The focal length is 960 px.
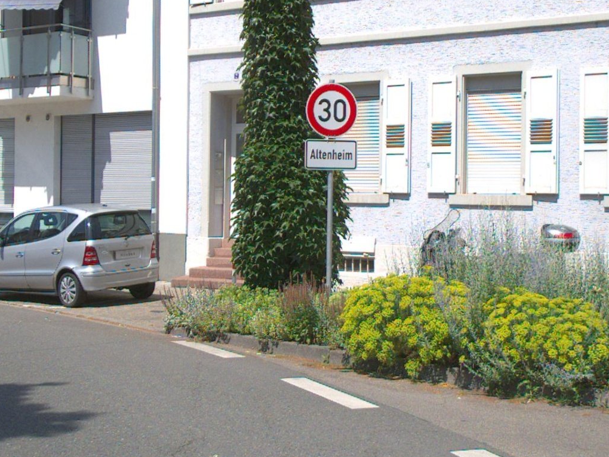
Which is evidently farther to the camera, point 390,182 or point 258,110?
point 390,182

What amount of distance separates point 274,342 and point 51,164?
12.0 meters

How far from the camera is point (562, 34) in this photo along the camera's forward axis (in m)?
15.2

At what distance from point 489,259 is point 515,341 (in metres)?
0.86

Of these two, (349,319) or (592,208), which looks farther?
(592,208)

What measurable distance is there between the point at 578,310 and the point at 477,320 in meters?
0.99

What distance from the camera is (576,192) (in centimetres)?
1509

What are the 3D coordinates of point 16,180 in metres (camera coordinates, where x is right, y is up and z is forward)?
(-6.50, 1.04, 21.68)

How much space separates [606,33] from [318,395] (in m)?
9.20

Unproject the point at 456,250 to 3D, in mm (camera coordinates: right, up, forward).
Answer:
(1565, -215, 9983)

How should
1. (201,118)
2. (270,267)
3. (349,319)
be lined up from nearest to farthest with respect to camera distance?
(349,319)
(270,267)
(201,118)

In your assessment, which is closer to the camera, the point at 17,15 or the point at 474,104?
the point at 474,104

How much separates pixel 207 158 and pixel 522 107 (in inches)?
248

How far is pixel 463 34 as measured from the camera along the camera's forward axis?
16.0 meters

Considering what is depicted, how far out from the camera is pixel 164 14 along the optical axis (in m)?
19.2

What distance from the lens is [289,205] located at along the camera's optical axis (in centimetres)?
1173

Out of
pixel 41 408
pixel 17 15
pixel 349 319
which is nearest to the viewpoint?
pixel 41 408

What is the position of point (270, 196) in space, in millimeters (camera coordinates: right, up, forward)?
(-407, 366, 11707)

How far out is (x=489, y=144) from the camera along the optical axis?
1599cm

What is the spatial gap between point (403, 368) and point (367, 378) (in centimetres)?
43

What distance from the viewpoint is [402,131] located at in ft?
54.4

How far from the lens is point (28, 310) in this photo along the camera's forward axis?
1553 cm

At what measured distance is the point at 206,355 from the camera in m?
10.3
